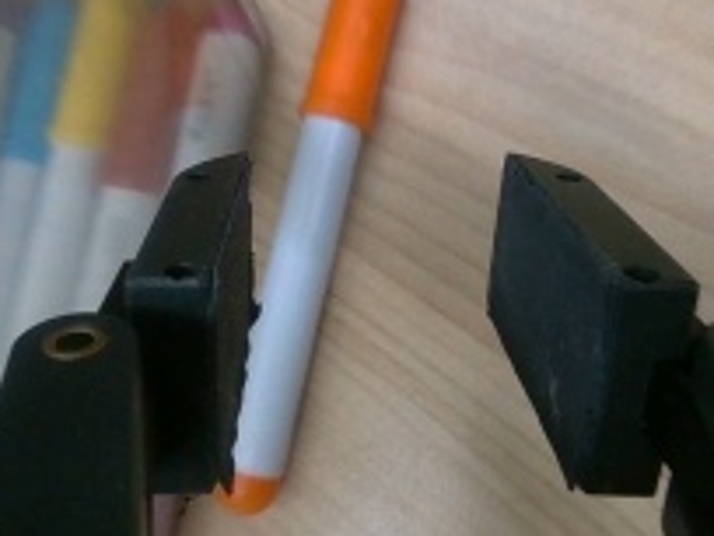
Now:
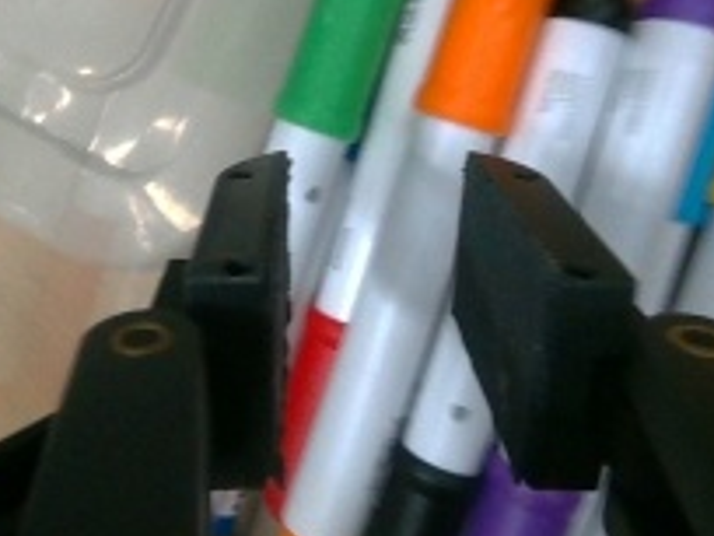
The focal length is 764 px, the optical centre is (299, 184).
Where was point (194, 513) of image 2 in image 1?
on the gripper
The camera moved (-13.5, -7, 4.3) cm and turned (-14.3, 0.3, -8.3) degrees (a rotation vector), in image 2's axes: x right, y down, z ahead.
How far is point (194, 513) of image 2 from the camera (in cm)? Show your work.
Match in image 1: it moves with the camera, so can't triangulate
Estimated depth ≈ 5.2 cm
